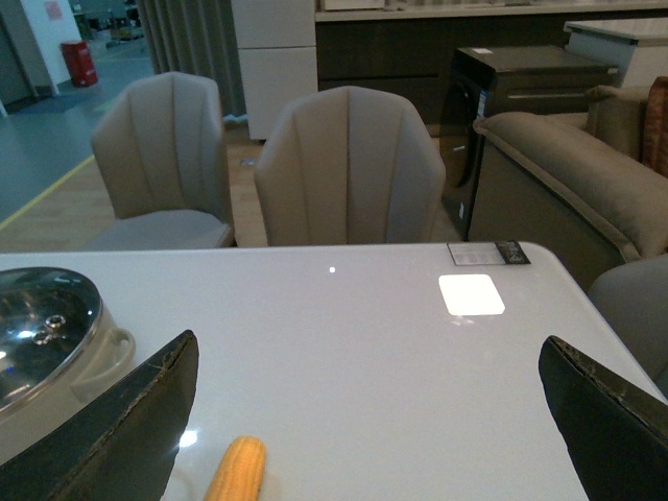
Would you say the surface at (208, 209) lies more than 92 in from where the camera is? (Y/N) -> N
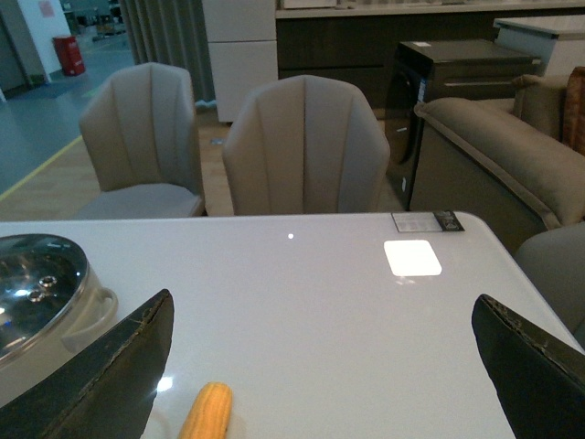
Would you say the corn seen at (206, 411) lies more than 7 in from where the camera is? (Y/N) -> Y
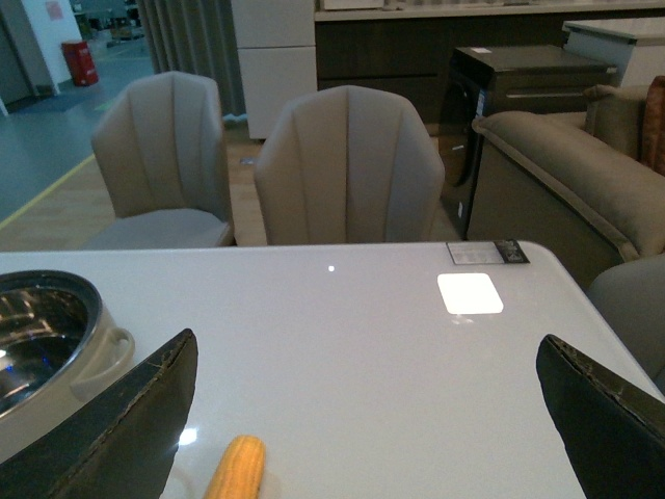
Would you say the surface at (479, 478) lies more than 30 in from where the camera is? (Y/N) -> N
